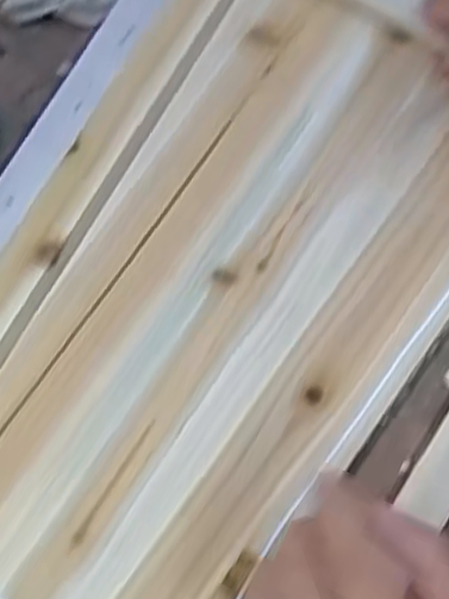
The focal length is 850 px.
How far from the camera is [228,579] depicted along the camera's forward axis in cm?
41.9

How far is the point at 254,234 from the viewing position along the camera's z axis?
0.48 m

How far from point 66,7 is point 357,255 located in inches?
9.09

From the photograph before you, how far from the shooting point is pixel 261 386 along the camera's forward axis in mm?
452

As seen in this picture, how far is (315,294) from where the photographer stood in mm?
463

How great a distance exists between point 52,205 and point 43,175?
0.063 feet

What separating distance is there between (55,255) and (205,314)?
0.286 feet

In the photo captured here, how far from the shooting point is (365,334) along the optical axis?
45.4 centimetres

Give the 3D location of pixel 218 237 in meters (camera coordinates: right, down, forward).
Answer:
(-0.003, -0.033, 0.479)

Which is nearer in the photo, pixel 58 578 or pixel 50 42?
pixel 58 578

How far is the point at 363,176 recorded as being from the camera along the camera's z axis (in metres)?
0.48

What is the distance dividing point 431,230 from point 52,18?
25.7 cm

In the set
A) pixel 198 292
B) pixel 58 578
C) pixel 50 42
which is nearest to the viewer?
pixel 58 578

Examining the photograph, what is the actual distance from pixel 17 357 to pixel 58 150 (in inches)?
4.65

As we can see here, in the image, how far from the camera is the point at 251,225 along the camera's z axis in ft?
1.57

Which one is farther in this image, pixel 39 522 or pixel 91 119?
pixel 91 119

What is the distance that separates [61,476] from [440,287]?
227 millimetres

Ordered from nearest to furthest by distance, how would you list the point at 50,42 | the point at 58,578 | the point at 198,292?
the point at 58,578 → the point at 198,292 → the point at 50,42

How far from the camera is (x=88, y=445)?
17.65 inches

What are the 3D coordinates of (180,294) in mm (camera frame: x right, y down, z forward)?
(-24, -2, 469)

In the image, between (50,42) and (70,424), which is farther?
(50,42)

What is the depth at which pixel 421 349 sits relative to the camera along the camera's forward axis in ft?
1.50

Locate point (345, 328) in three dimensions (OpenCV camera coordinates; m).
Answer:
(0.065, 0.016, 0.454)
